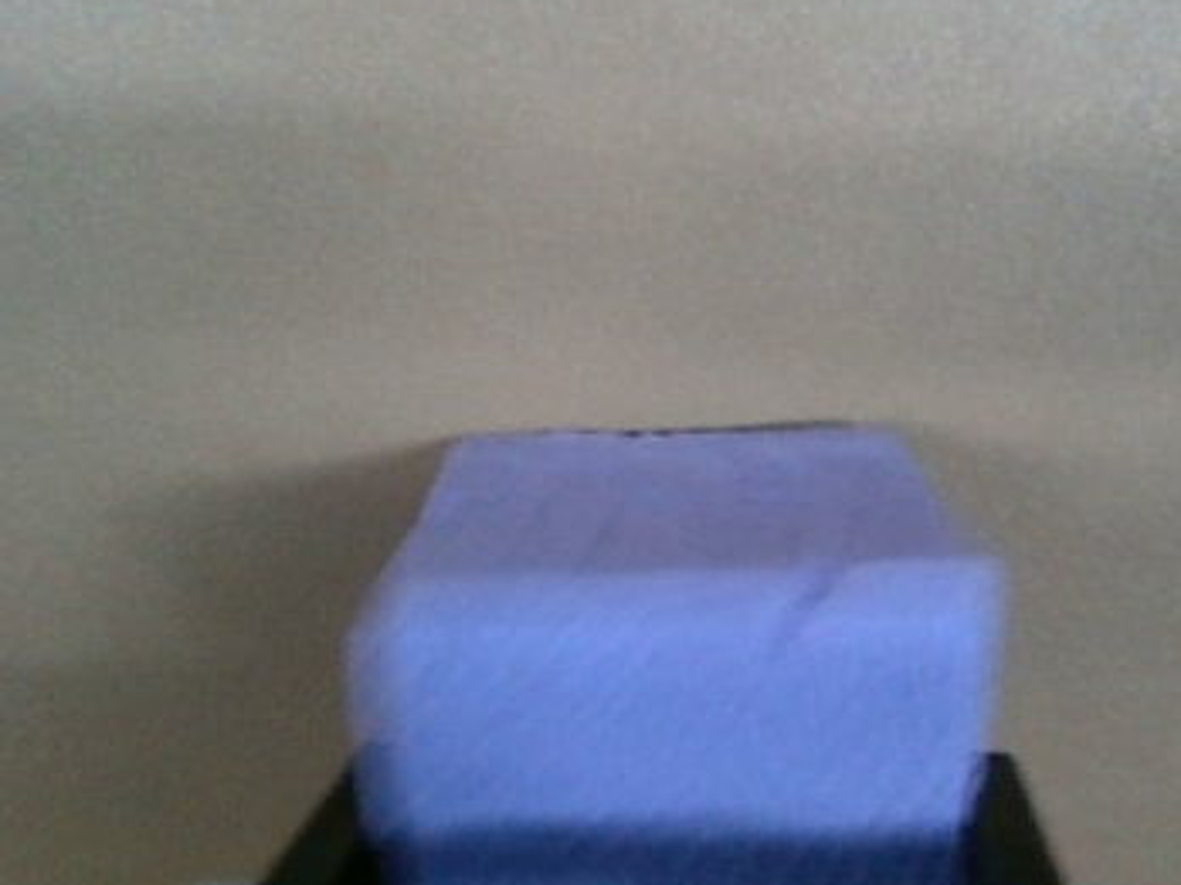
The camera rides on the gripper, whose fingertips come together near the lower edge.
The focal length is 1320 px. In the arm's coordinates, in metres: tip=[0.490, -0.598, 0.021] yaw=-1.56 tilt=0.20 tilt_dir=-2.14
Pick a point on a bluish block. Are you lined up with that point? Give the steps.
Bluish block: pixel (677, 781)
Where the gripper would land: (688, 850)
Error right in the image ≈ -0.004 m
Error up in the image ≈ 0.029 m
Image right, in the arm's axes = (cos(yaw), sin(yaw)) = (cos(-1.56), sin(-1.56)) = (0.011, -1.000)
Image up, in the arm's axes = (-sin(yaw), cos(yaw)) = (1.000, 0.011)
Move = error right * image right + error up * image up = -0.004 * (0.011, -1.000) + 0.029 * (1.000, 0.011) = (0.029, 0.004) m
Goal = tip + move = (0.490, -0.598) + (0.029, 0.004) = (0.519, -0.594) m
Distance to move = sqrt(0.029^2 + 0.004^2) = 0.029 m
Lined up (within 0.02 m)? 0.029 >= 0.02, so no
